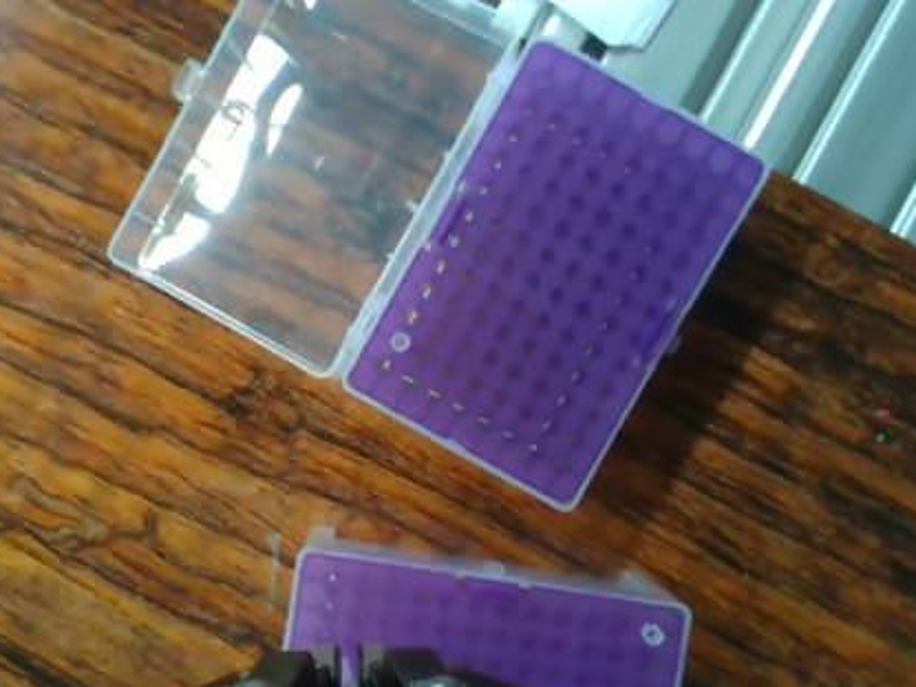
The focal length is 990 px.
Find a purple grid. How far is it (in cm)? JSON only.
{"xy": [608, 191], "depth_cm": 30.0}
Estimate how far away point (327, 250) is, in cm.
34.5
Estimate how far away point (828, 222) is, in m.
0.345
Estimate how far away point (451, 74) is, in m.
0.341
